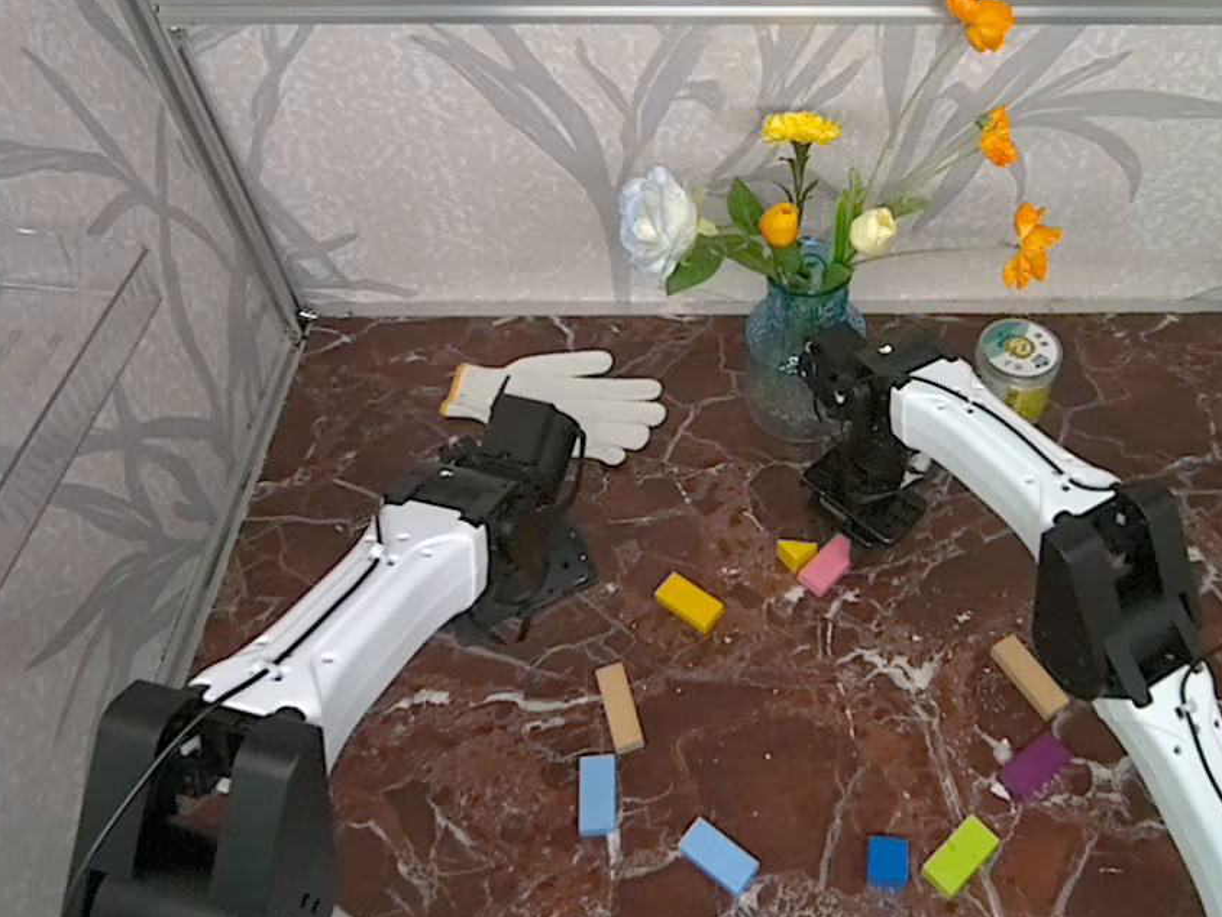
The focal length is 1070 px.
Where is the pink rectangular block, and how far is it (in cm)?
(830, 565), 100.9 cm
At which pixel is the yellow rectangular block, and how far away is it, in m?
(692, 606), 0.987 m
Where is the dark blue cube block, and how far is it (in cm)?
(889, 858), 84.9 cm
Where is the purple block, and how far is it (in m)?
(1031, 769), 0.890 m
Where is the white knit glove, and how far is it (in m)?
(616, 416), 1.151 m
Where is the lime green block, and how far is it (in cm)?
(969, 846), 84.8 cm
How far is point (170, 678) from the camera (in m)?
0.997
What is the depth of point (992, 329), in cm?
110.3
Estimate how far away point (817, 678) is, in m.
0.947
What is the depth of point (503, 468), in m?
0.710
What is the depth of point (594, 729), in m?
0.919
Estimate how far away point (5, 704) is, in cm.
81.5
